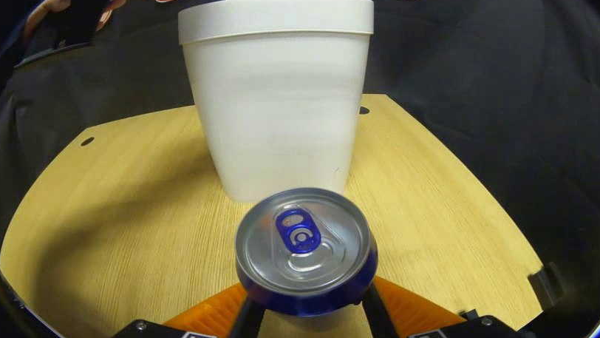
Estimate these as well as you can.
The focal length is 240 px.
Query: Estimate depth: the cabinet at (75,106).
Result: There isn't a cabinet in this view.
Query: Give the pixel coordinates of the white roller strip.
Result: I'd need a view that shows the white roller strip, and this one doesn't.
Query: Depth check: which is nearer the camera, the spot at pixel (380,16) or the spot at pixel (217,134)?
Result: The spot at pixel (217,134).
Query: Give the depth of the spot at pixel (254,50) relative to the camera.
Result: Around 17.5 cm.
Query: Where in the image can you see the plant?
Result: I can't find the plant in this picture.
